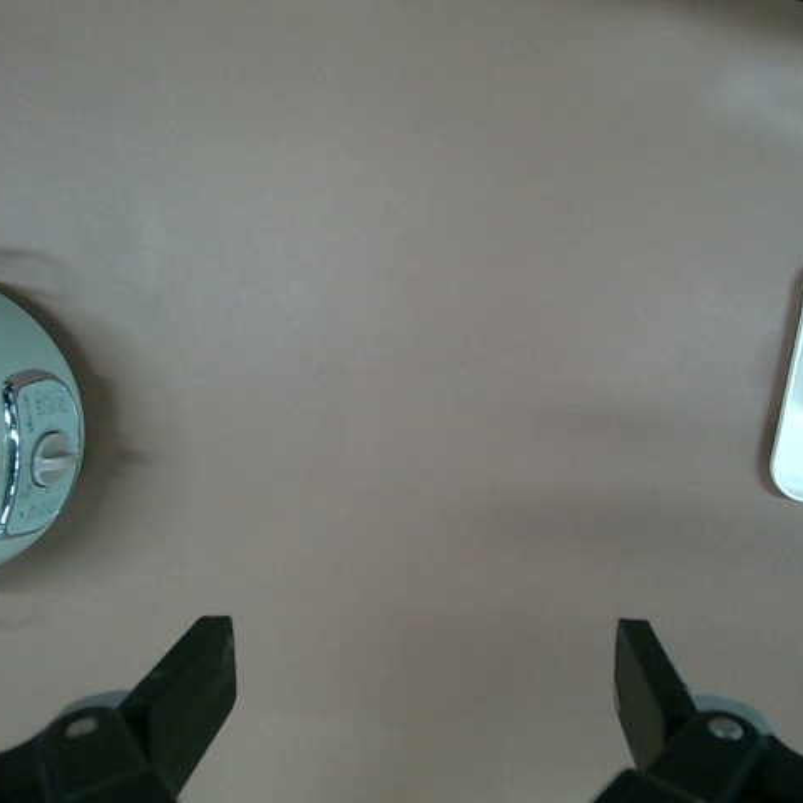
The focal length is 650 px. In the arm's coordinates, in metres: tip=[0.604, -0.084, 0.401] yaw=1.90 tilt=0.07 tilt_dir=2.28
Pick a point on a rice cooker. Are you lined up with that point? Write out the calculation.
Rice cooker: pixel (4, 427)
Going straight down, the gripper lands at: (424, 451)
Gap right in the image ~ -0.281 m
Gap up in the image ~ 0.039 m
Image right, in the arm's axes = (cos(yaw), sin(yaw)) = (cos(1.90), sin(1.90)) = (-0.323, 0.946)
Image up, in the arm's axes = (-sin(yaw), cos(yaw)) = (-0.946, -0.323)
Move = gap right * image right + gap up * image up = -0.281 * (-0.323, 0.946) + 0.039 * (-0.946, -0.323) = (0.054, -0.278) m
New position = tip + move = (0.604, -0.084) + (0.054, -0.278) = (0.658, -0.362) m
Distance to move = sqrt(0.054**2 + (-0.278)**2) = 0.283 m
Lined up (within 0.02 m)? 0.283 >= 0.02, so no
